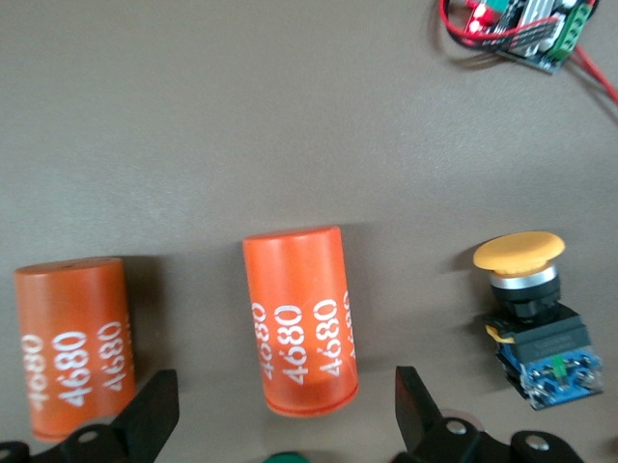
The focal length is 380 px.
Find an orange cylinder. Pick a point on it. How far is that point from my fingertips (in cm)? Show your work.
Where the fingertips would meet: pixel (288, 377), depth ≈ 16.4 cm
Orange cylinder: pixel (294, 265), depth ≈ 16.1 cm
Ahead = object depth - fingertip depth = 16.1 - 16.4 = -0.3 cm
Right of the fingertips ≈ 0.3 cm
Down from the fingertips ≈ -4.9 cm
Straight-line distance = √(ahead² + right² + down²) = √((-0.3)² + 0.3² + (-4.9)²) = 4.9 cm
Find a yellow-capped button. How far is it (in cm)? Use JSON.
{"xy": [524, 253], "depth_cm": 16.9}
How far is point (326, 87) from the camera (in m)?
0.193
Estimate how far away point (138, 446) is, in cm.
11.6
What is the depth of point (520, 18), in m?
0.177
